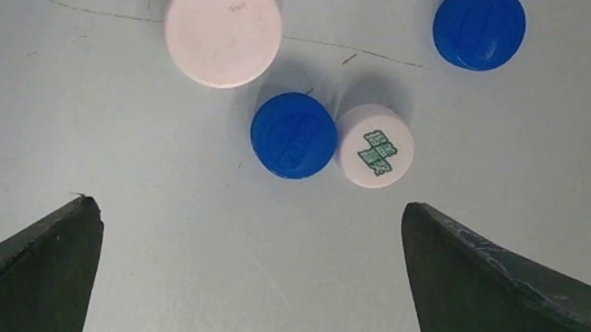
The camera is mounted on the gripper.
Suppose the picture is rotated 270 degrees clockwise. Is the blue cap near <479, 27> then in the bottom or top half?
A: bottom
B: top
B
If the wrist rolled 180 degrees so the camera is upside down, would the white cap near <222, 18> show up to the left or right of the blue cap near <479, 27>?
A: left
B: right
B
